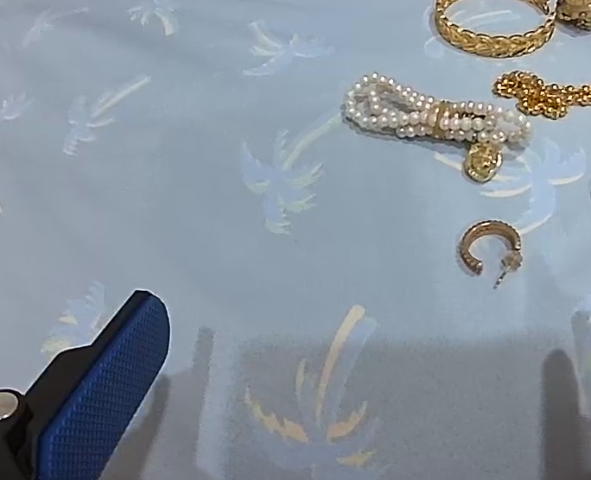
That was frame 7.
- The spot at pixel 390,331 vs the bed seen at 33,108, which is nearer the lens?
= spot at pixel 390,331
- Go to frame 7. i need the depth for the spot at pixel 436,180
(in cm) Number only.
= 17.0
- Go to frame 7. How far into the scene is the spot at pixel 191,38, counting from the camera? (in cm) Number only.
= 25.7
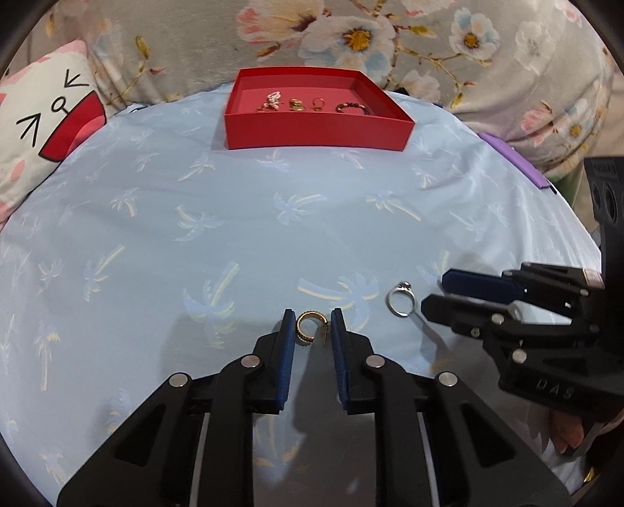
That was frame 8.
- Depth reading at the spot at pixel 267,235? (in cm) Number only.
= 17.3
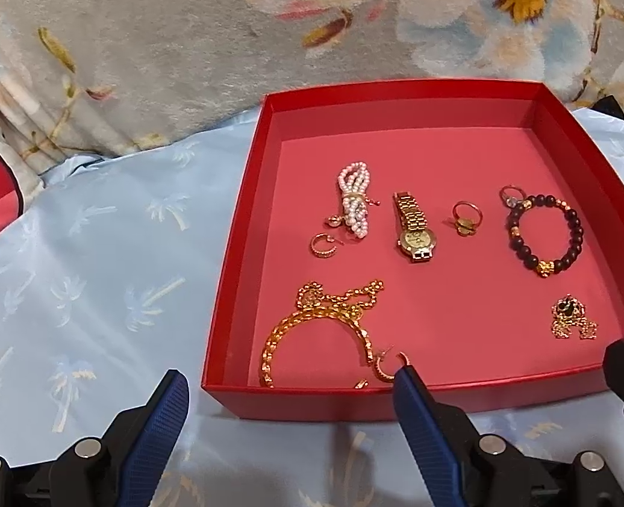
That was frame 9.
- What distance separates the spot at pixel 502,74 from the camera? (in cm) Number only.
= 32.6
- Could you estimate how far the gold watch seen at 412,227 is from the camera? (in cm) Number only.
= 22.4
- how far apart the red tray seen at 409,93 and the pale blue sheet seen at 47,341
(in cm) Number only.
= 34.0
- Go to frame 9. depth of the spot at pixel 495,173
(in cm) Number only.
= 25.4
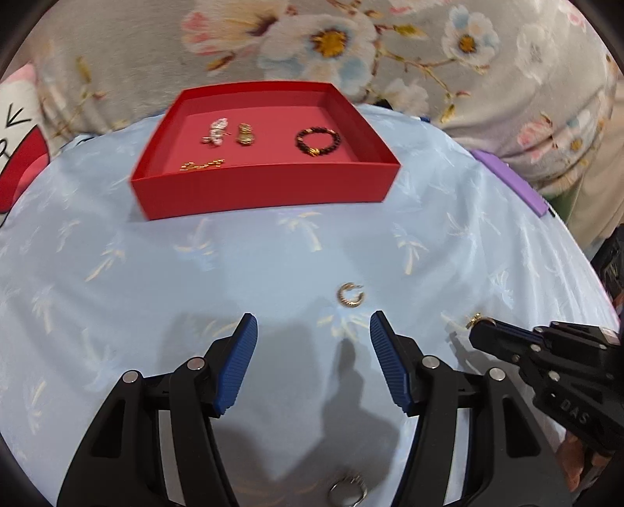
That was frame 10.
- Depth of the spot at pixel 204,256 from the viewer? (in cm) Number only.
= 16.7
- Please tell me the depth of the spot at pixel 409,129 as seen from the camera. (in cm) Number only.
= 36.8
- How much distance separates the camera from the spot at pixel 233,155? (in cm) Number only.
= 25.3
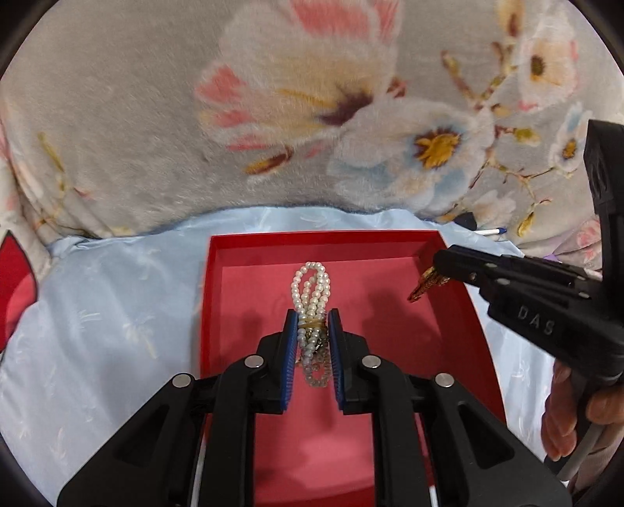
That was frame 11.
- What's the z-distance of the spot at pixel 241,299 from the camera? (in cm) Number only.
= 22.3
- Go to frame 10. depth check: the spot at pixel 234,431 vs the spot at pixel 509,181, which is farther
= spot at pixel 509,181
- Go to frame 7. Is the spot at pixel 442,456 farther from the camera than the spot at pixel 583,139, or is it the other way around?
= spot at pixel 583,139
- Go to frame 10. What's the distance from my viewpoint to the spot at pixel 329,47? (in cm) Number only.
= 31.9
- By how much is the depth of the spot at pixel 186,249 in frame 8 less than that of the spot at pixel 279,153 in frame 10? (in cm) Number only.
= 10.9
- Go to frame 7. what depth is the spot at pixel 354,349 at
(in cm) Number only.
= 14.4
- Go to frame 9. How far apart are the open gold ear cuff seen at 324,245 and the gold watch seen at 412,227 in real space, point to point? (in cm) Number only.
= 5.8
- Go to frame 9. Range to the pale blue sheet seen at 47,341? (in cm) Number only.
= 21.4
